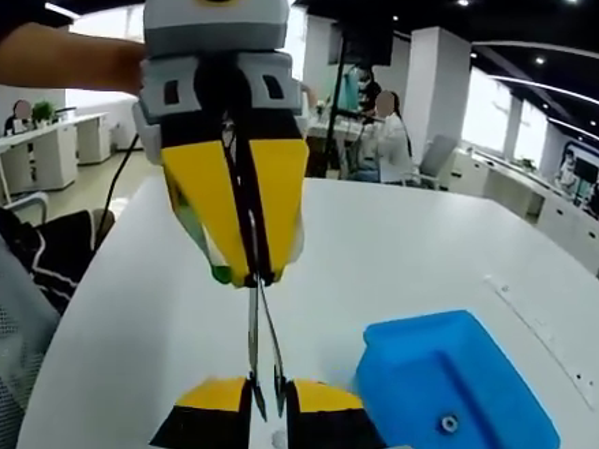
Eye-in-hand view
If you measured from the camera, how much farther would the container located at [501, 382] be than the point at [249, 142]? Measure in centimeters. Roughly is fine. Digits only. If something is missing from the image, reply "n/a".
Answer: 7
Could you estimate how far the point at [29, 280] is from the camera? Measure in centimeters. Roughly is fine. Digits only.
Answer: 18
